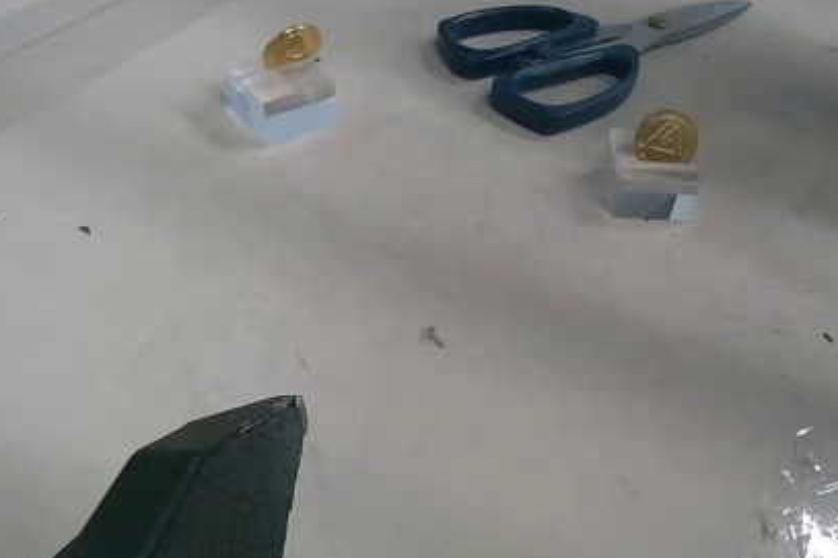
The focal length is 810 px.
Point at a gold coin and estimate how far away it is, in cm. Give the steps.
Location: (670, 132)
Edge pixels: (635, 135), (696, 135)
Size in the image = 696 − 635 = 61 px
True size ≈ 2.3 cm
Distance = focal length × true size ÷ size in the image = 810 × 2.3 ÷ 61 = 30.5 cm
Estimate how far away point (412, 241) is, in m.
0.269
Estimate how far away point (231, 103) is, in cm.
29.9
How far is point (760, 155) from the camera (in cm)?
32.9
